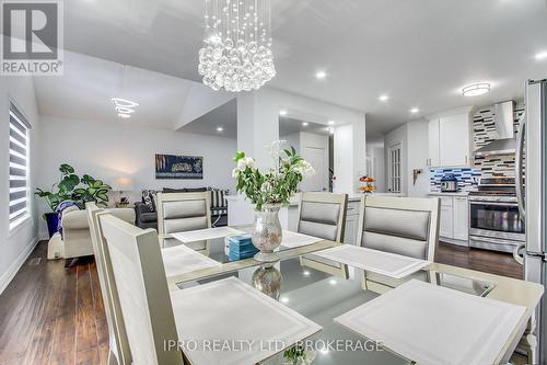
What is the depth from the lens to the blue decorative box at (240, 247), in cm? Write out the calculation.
Opposite edges: (226, 250), (258, 250)
Actual size across the view ≈ 16.5 cm
Size in pixels = 258 - 226 = 32 px
Focal length ≈ 250 px
Distance from the camera = focal length · actual size / size in pixels = 250 · 16.5 / 32 = 128.9 cm
